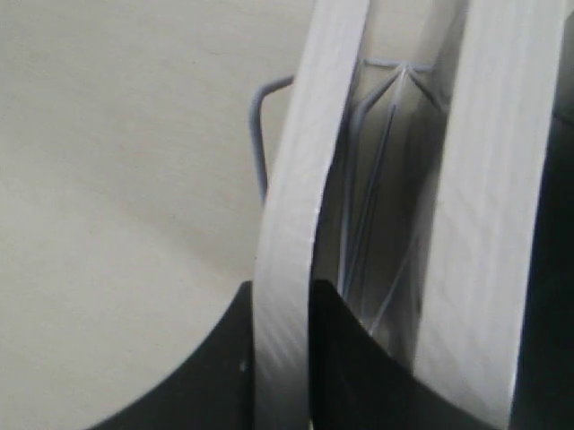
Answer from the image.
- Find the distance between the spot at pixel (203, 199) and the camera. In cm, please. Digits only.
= 31.5
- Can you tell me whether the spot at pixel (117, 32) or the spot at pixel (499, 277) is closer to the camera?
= spot at pixel (499, 277)
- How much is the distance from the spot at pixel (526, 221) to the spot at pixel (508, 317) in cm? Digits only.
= 1.6
